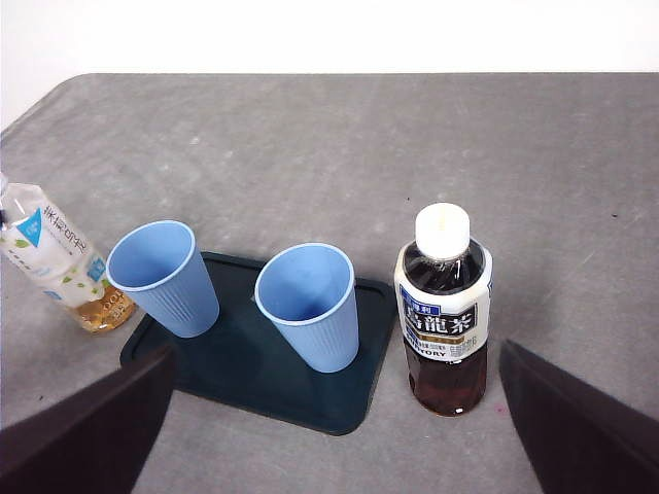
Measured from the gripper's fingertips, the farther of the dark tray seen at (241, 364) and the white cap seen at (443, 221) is the dark tray.
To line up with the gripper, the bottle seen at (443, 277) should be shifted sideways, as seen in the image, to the left.
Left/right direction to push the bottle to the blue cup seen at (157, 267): left.
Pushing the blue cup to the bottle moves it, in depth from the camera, closer
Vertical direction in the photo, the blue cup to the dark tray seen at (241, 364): down.
